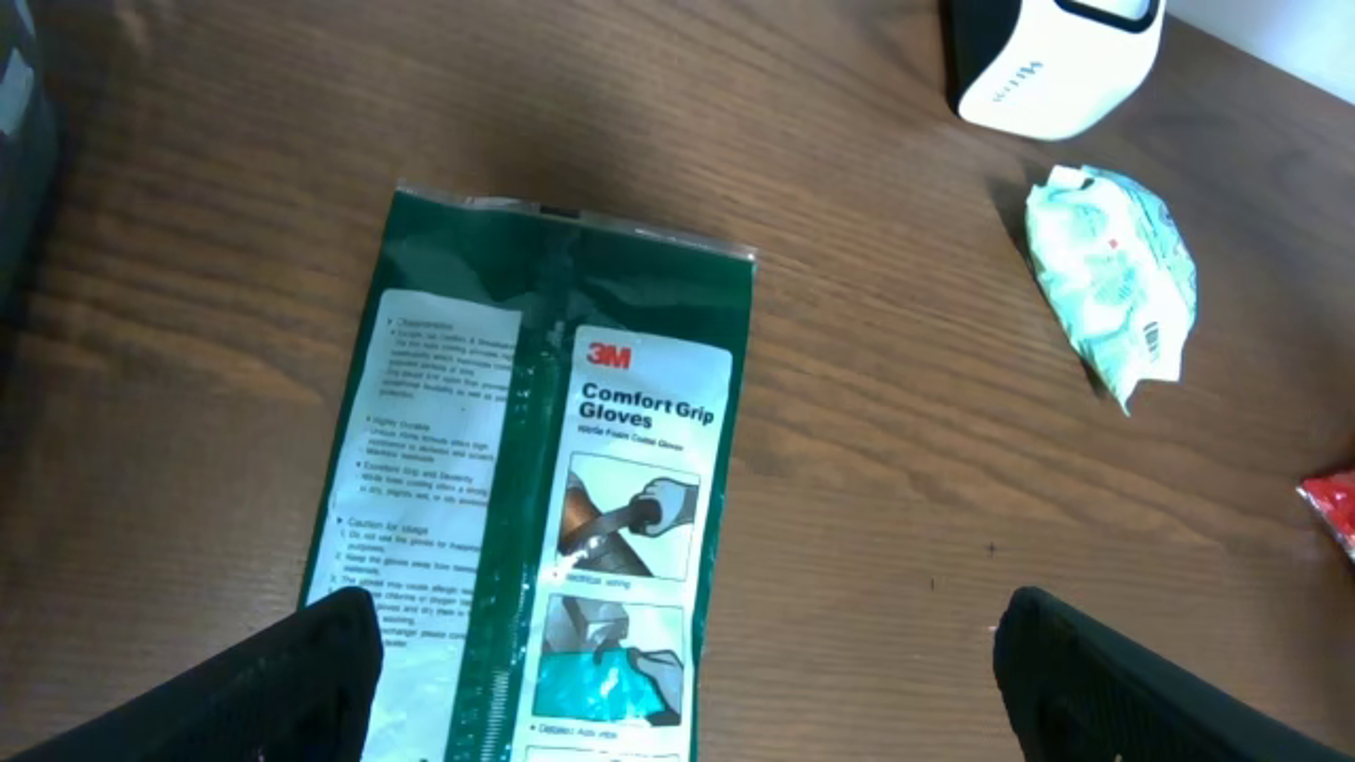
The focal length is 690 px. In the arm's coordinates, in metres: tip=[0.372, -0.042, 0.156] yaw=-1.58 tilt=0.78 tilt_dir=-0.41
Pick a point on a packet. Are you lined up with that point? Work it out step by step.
Packet: at (524, 504)
Going straight down, the gripper lands at: (518, 584)
Error right in the image ~ 0.000 m
Error up in the image ~ 0.026 m
Image right, in the arm's axes = (cos(yaw), sin(yaw)) = (cos(-1.58), sin(-1.58)) = (-0.009, -1.000)
Image up, in the arm's axes = (-sin(yaw), cos(yaw)) = (1.000, -0.009)
Move = error right * image right + error up * image up = 0.000 * (-0.009, -1.000) + 0.026 * (1.000, -0.009) = (0.026, 0.000) m
New position = tip + move = (0.372, -0.042) + (0.026, 0.000) = (0.398, -0.042) m
Length of the move = sqrt(0.026**2 + 0.000**2) = 0.026 m
Lined up (within 0.02 m)? 0.026 >= 0.02, so no
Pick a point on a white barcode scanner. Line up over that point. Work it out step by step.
White barcode scanner: at (1055, 56)
Going straight down, the gripper lands at: (518, 584)
Error right in the image ~ 0.232 m
Error up in the image ~ 0.246 m
Image right, in the arm's axes = (cos(yaw), sin(yaw)) = (cos(-1.58), sin(-1.58)) = (-0.009, -1.000)
Image up, in the arm's axes = (-sin(yaw), cos(yaw)) = (1.000, -0.009)
Move = error right * image right + error up * image up = 0.232 * (-0.009, -1.000) + 0.246 * (1.000, -0.009) = (0.244, -0.234) m
New position = tip + move = (0.372, -0.042) + (0.244, -0.234) = (0.616, -0.276) m
Length of the move = sqrt(0.244**2 + (-0.234)**2) = 0.338 m
Lined up to begin with (within 0.02 m)? 0.338 >= 0.02, so no
